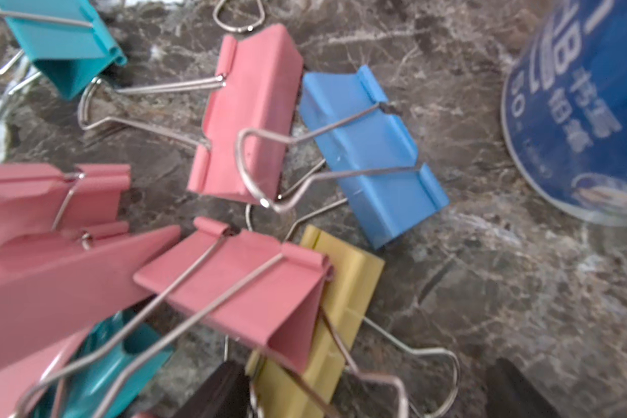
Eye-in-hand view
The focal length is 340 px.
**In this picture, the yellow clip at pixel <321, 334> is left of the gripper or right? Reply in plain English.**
The side of the gripper that the yellow clip at pixel <321, 334> is on is the left.

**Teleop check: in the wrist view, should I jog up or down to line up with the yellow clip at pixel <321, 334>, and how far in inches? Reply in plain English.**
To bring the jaws onto the yellow clip at pixel <321, 334> vertically in the wrist view, the gripper should travel 0.5 inches up.

